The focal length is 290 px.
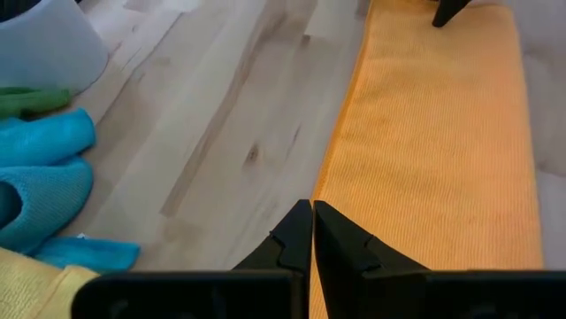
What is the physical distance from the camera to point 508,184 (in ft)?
0.682

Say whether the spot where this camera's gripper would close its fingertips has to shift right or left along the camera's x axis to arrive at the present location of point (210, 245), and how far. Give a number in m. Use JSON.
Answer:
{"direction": "left", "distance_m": 0.062}

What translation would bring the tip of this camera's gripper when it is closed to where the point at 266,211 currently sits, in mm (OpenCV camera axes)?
(-24, 16, 98)

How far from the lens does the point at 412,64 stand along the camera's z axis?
0.890 feet

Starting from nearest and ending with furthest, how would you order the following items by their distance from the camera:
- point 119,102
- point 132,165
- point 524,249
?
point 524,249, point 132,165, point 119,102

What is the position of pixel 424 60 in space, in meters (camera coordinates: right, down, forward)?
(0.133, -0.097, 0.273)

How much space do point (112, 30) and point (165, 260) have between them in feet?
0.874

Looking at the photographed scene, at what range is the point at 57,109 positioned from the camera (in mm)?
259

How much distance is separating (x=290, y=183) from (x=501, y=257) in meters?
0.149

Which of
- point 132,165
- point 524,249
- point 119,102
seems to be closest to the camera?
point 524,249

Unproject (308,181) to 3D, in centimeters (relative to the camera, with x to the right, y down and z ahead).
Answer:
(1.7, 1.4, 21.8)

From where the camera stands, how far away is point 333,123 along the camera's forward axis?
24.3 centimetres

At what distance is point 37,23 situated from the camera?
21.8cm

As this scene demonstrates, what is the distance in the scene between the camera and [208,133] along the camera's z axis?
9.53 inches

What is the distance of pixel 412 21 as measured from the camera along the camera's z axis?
0.976 ft

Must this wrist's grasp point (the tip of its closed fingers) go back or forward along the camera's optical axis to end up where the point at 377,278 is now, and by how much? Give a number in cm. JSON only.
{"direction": "back", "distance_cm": 5.8}

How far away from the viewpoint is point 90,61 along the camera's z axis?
0.267 meters

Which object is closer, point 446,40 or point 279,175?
point 279,175

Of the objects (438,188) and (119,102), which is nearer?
(438,188)

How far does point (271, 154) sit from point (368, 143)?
78 mm

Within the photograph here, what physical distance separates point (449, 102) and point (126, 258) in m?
0.281

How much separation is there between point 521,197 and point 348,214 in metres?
0.126

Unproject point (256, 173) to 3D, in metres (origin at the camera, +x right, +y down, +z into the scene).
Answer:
(-0.023, 0.009, 0.222)

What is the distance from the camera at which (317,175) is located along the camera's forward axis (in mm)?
219

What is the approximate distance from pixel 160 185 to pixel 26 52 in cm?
14.9

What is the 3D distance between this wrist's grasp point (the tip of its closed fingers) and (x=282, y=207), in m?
0.101
